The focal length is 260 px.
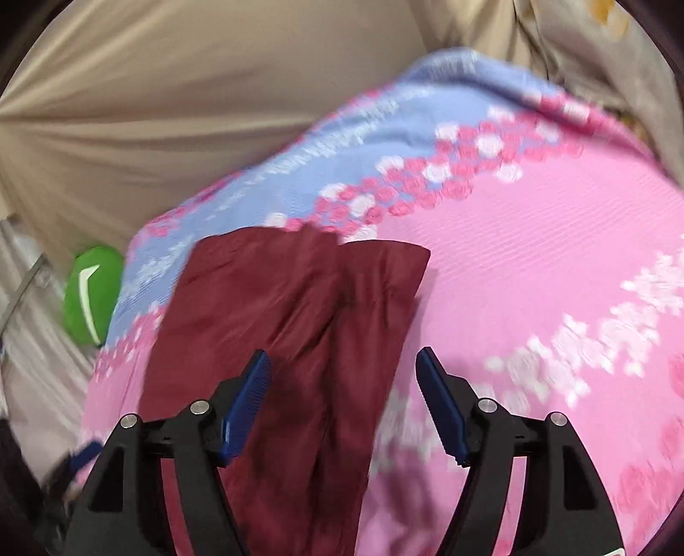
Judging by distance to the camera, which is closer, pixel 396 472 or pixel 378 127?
pixel 396 472

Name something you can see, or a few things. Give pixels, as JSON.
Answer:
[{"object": "green cushion", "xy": [92, 295]}]

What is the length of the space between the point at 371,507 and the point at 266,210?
432 mm

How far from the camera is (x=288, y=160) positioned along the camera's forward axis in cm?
48.1

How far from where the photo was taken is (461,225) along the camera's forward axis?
244 millimetres

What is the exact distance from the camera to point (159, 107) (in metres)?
0.362

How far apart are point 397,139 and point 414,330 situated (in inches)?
12.19

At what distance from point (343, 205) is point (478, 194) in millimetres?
179

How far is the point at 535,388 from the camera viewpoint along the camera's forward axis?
13.4 centimetres

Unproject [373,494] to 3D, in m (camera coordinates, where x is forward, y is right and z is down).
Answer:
(0.143, 0.021, 0.144)

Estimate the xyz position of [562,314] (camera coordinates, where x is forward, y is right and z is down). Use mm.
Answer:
(149, 165, 21)

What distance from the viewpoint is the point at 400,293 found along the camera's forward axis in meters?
0.175

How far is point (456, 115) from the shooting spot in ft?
1.024

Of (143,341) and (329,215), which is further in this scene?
(143,341)

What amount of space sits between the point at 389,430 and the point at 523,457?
99mm

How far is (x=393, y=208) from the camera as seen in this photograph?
301mm

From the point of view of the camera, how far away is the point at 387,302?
17.3 centimetres

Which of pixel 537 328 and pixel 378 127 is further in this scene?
pixel 378 127
